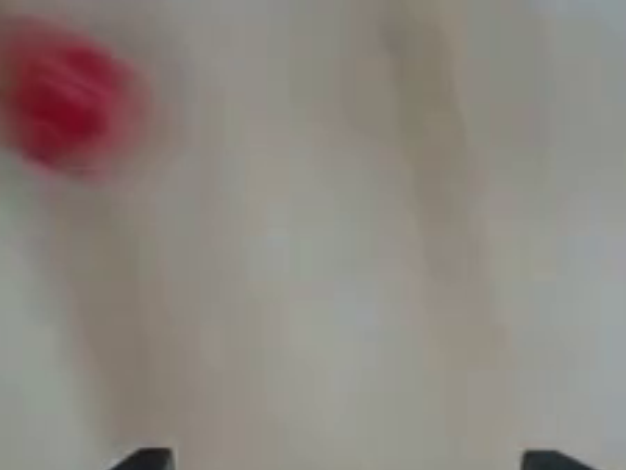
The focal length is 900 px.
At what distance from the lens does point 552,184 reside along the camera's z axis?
0.16 m

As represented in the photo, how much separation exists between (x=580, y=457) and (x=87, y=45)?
12.3 cm

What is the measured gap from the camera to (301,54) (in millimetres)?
161

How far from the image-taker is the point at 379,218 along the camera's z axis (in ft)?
0.55

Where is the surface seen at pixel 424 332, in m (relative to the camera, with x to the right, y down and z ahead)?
(0.021, 0.019, 0.175)

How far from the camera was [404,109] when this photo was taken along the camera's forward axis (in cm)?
16.2

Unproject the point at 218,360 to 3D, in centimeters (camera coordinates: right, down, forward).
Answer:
(-1.9, 2.5, 18.2)

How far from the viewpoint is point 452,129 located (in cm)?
16.2

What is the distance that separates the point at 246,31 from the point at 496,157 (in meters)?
0.05

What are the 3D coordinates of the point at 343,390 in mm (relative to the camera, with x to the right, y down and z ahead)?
(6, 31, 180)

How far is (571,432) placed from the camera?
0.18 meters

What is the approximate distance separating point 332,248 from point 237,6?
1.82 inches

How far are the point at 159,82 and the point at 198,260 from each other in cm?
3.4

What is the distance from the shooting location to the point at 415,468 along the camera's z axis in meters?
0.18

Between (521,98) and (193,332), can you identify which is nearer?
(521,98)

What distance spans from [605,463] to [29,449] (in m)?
0.12

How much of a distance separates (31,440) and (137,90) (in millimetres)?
81

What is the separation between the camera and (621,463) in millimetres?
178

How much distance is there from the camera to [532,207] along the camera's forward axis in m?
0.17
